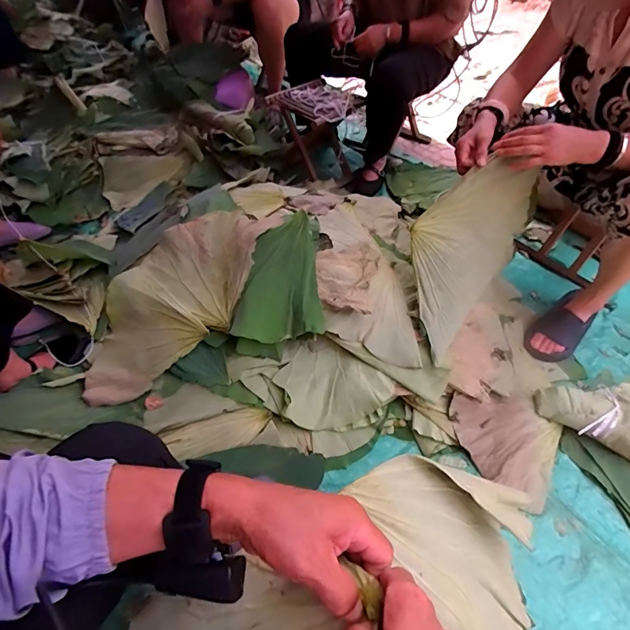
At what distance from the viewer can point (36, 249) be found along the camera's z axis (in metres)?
1.111

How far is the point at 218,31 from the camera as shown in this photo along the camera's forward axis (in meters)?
2.220

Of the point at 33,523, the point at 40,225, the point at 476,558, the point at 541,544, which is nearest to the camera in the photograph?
the point at 33,523

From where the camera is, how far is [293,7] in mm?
1617

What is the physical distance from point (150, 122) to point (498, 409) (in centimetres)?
158.9

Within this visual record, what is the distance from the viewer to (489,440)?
91.5 cm

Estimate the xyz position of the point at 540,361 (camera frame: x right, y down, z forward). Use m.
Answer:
(0.588, 0.120, 1.077)

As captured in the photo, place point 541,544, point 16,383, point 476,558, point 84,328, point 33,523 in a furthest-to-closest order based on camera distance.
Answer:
1. point 84,328
2. point 16,383
3. point 541,544
4. point 476,558
5. point 33,523

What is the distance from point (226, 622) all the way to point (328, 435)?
56.6 cm

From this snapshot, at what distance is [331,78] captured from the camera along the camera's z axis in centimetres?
154.4

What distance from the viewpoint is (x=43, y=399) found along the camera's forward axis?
90.4cm

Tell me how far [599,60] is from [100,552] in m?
1.172

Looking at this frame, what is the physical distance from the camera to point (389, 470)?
0.643 meters

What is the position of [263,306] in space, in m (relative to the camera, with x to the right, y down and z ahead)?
(-0.115, -0.018, 0.922)

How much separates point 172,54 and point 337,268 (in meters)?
1.445

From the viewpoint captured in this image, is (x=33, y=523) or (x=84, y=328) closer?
(x=33, y=523)

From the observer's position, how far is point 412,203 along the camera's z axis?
141.9cm

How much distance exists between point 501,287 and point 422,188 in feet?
1.717

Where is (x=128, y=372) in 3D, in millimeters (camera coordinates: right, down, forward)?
(-441, 135, 975)

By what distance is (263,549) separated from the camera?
0.304m

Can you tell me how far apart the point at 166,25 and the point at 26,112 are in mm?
696

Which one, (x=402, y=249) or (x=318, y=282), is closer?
(x=318, y=282)

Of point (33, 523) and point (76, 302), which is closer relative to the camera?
point (33, 523)
